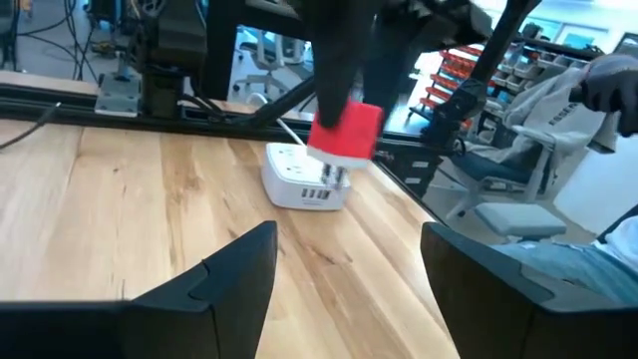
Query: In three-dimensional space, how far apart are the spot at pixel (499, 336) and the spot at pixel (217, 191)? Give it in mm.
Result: ~364 mm
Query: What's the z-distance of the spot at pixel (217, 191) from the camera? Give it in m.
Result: Depth: 0.392 m.
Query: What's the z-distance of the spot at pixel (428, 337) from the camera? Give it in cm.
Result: Approximately 29.1 cm.
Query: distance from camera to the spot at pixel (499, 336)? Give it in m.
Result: Looks like 0.067 m.
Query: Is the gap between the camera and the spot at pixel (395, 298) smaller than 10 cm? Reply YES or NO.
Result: NO
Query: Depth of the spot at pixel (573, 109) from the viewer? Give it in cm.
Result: Estimated at 154.7 cm.
